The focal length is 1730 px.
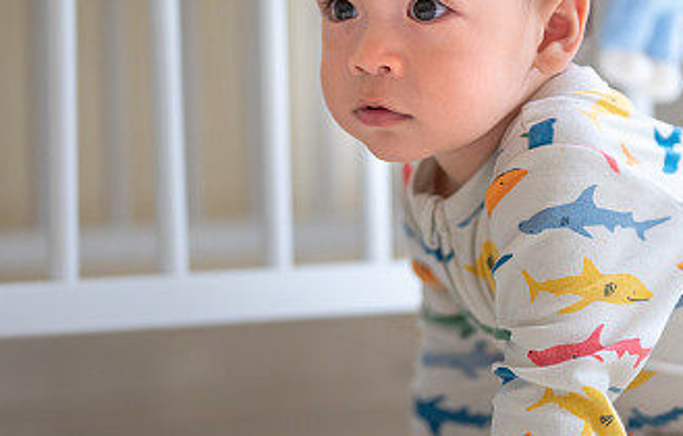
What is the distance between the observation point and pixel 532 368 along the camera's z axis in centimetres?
86

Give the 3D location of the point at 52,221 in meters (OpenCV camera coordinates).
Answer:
(-0.19, 0.00, 1.17)

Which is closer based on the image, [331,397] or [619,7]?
[619,7]

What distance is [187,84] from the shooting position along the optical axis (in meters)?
2.22

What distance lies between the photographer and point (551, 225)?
87cm

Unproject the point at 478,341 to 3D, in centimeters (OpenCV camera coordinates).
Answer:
(9, 8, 110)

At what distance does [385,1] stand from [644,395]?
0.94ft

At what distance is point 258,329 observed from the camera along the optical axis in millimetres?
2025

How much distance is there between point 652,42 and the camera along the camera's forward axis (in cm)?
134

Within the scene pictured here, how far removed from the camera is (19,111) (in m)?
2.35

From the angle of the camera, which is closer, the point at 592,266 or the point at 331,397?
the point at 592,266

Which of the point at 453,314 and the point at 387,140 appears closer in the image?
the point at 387,140

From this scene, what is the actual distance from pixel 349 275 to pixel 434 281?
7.2 inches

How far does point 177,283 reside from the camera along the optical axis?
1195mm

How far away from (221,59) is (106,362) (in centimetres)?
68

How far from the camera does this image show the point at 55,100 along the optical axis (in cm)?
116

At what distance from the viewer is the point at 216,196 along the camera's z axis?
2525 mm

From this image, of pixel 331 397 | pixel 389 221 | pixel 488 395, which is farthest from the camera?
pixel 331 397

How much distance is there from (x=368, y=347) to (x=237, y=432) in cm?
43

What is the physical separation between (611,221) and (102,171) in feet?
5.28

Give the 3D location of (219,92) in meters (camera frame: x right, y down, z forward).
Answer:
(-0.18, -0.18, 2.49)

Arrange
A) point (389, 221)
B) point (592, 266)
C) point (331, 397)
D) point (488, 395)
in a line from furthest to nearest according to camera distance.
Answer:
point (331, 397), point (389, 221), point (488, 395), point (592, 266)

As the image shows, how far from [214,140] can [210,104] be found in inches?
2.0
